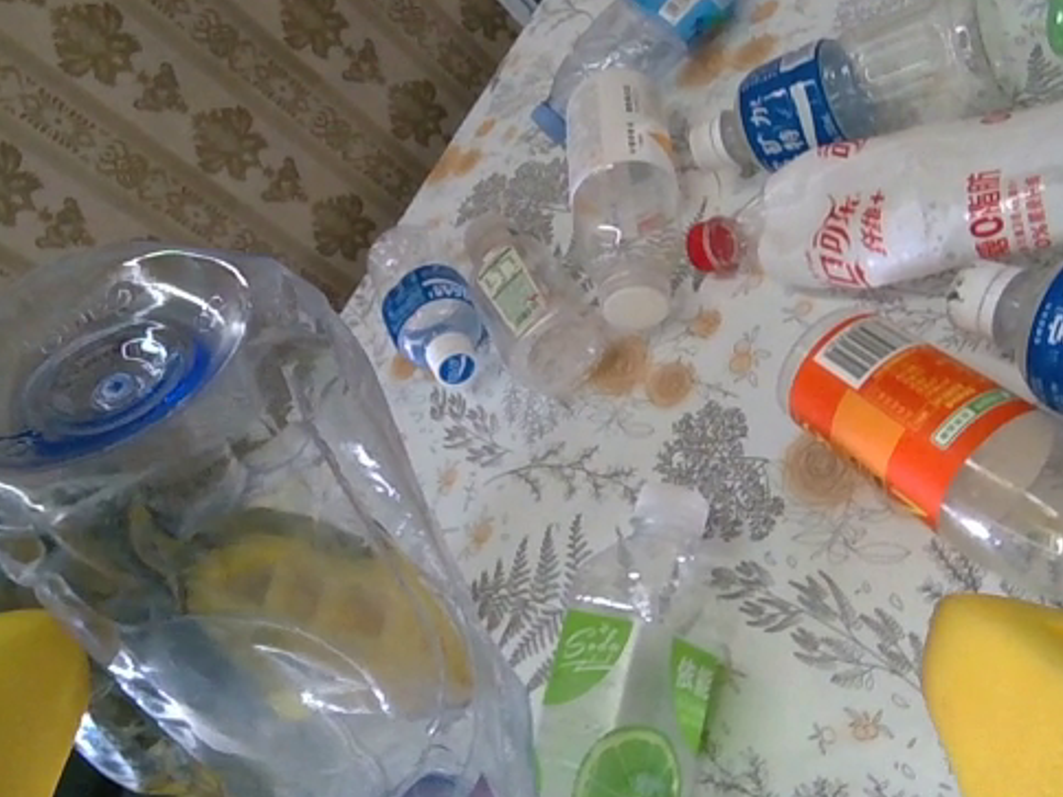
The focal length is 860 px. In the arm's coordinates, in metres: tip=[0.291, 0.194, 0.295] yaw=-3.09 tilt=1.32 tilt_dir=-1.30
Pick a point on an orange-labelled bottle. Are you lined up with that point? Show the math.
Orange-labelled bottle: at (912, 418)
Where the gripper would land if lowered vertically: below the image
Offset right in the image ≈ 0.018 m
Offset up in the image ≈ 0.150 m
Image right, in the arm's axes = (cos(yaw), sin(yaw)) = (cos(-3.09), sin(-3.09)) = (-0.999, -0.052)
Image up, in the arm's axes = (-sin(yaw), cos(yaw)) = (0.052, -0.999)
Move = offset right × image right + offset up × image up = 0.018 × (-0.999, -0.052) + 0.150 × (0.052, -0.999) = (-0.010, -0.151) m
Goal = tip + move = (0.291, 0.194) + (-0.010, -0.151) = (0.281, 0.043) m
Distance to move = √((-0.010)² + (-0.151)²) = 0.151 m
Lined up (within 0.02 m)? 0.151 ≥ 0.02, so no
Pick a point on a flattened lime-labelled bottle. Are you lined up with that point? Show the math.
Flattened lime-labelled bottle: at (624, 714)
Where the gripper would land if lowered vertically: below the image
Offset right in the image ≈ -0.124 m
Offset up in the image ≈ 0.086 m
Image right, in the arm's axes = (cos(yaw), sin(yaw)) = (cos(-3.09), sin(-3.09)) = (-0.999, -0.052)
Image up, in the arm's axes = (-sin(yaw), cos(yaw)) = (0.052, -0.999)
Move = offset right × image right + offset up × image up = -0.124 × (-0.999, -0.052) + 0.086 × (0.052, -0.999) = (0.128, -0.079) m
Goal = tip + move = (0.291, 0.194) + (0.128, -0.079) = (0.419, 0.115) m
Distance to move = √(0.128² + (-0.079)²) = 0.150 m
Lined up (within 0.02 m)? 0.150 ≥ 0.02, so no
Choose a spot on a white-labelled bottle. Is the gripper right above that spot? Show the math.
White-labelled bottle: at (921, 211)
Where the gripper would land if lowered vertically: below the image
Offset right in the image ≈ 0.055 m
Offset up in the image ≈ 0.253 m
Image right, in the arm's axes = (cos(yaw), sin(yaw)) = (cos(-3.09), sin(-3.09)) = (-0.999, -0.052)
Image up, in the arm's axes = (-sin(yaw), cos(yaw)) = (0.052, -0.999)
Move = offset right × image right + offset up × image up = 0.055 × (-0.999, -0.052) + 0.253 × (0.052, -0.999) = (-0.042, -0.256) m
Goal = tip + move = (0.291, 0.194) + (-0.042, -0.256) = (0.249, -0.062) m
Distance to move = √((-0.042)² + (-0.256)²) = 0.259 m
Lined up (within 0.02 m)? 0.259 ≥ 0.02, so no
